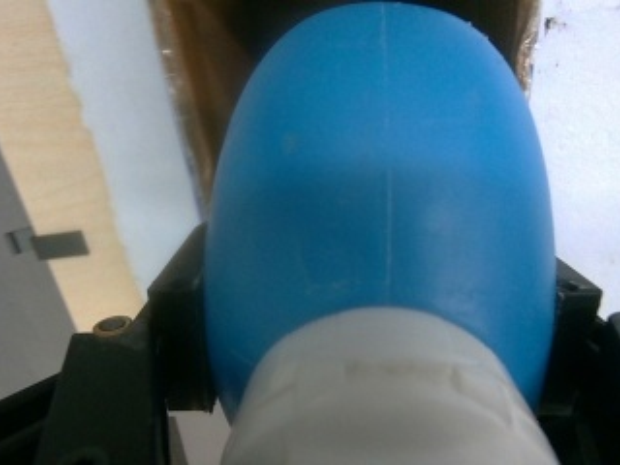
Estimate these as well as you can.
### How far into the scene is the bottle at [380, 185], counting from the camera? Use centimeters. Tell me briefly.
From the viewpoint of this photo, the bottle at [380, 185] is 7 cm away.

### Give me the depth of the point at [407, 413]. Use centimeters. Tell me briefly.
The point at [407, 413] sits 5 cm from the camera.

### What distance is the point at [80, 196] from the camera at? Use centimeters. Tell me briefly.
From the viewpoint of this photo, the point at [80, 196] is 32 cm away.

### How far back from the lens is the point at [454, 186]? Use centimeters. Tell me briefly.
The z-distance from the camera to the point at [454, 186] is 7 cm.

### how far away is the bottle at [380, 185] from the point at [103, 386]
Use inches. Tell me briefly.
A string stretched from the point at [103, 386] to the bottle at [380, 185] would measure 2 in.

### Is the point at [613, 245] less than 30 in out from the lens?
Yes.

